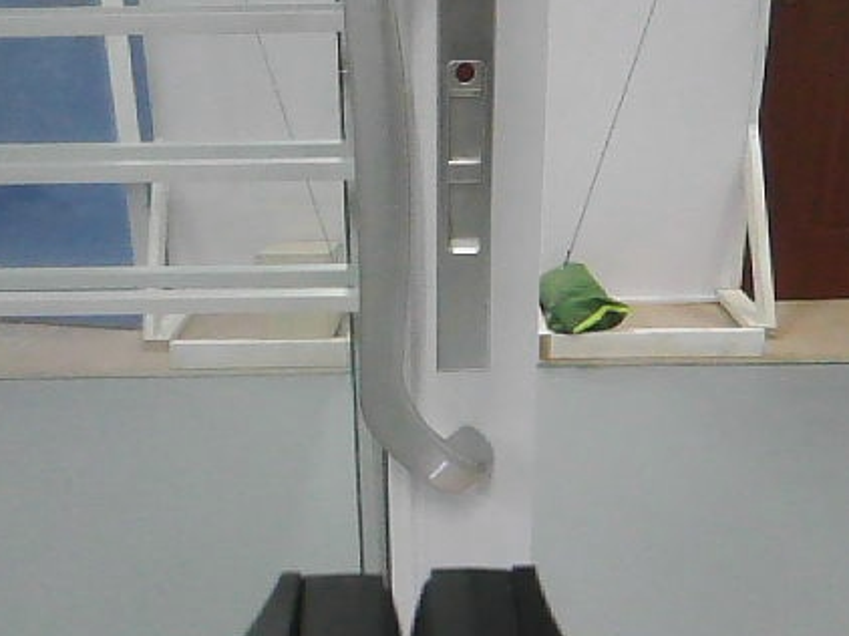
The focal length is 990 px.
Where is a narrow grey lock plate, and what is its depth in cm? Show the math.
Location: (463, 109)
Endpoints: (439, 158), (490, 159)
Size in pixels = sqrt((490 - 439)^2 + (159 - 158)^2) = 51 px
Real size ≈ 2.3 cm
Distance = focal length * real size / size in pixels = 990 * 2.3 / 51 = 44.6 cm
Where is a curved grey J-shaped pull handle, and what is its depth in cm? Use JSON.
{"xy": [455, 461], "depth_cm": 50.7}
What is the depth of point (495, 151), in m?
0.464
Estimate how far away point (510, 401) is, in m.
0.514
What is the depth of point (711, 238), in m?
3.110
